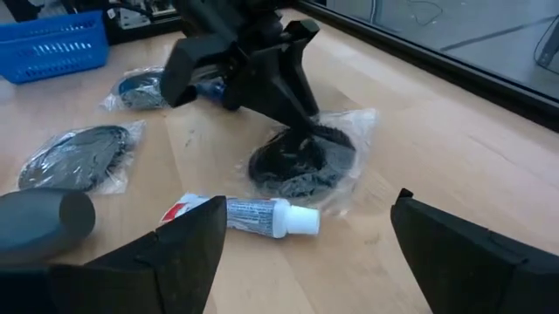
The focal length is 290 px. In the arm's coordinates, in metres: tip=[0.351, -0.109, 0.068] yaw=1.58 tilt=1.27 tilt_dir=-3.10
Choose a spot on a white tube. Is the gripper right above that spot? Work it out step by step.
White tube: pixel (253, 212)
Where the gripper would land: (312, 301)
Error right in the image ≈ -0.032 m
Error up in the image ≈ 0.046 m
Image right, in the arm's axes = (cos(yaw), sin(yaw)) = (cos(1.58), sin(1.58)) = (-0.009, 1.000)
Image up, in the arm's axes = (-sin(yaw), cos(yaw)) = (-1.000, -0.009)
Move = error right · image right + error up · image up = -0.032 · (-0.009, 1.000) + 0.046 · (-1.000, -0.009) = (-0.046, -0.032) m
Target = tip + move = (0.351, -0.109) + (-0.046, -0.032) = (0.305, -0.141) m
Length of the move = √((-0.046)² + (-0.032)²) = 0.056 m
Lined up (within 0.02 m)? 0.056 ≥ 0.02, so no
